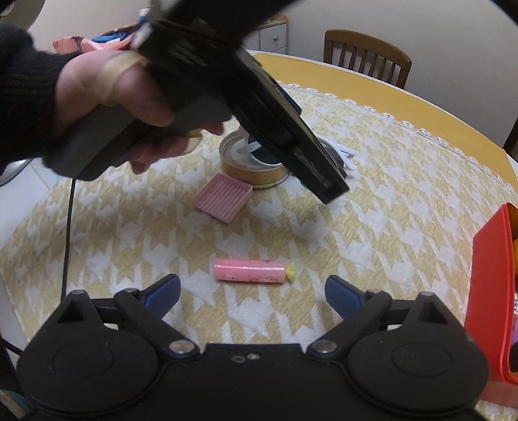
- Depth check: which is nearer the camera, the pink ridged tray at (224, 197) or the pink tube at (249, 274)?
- the pink tube
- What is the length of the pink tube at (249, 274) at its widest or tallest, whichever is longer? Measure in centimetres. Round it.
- 6 cm
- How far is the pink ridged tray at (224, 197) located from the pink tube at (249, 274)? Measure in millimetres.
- 82 mm
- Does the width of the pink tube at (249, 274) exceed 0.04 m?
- no
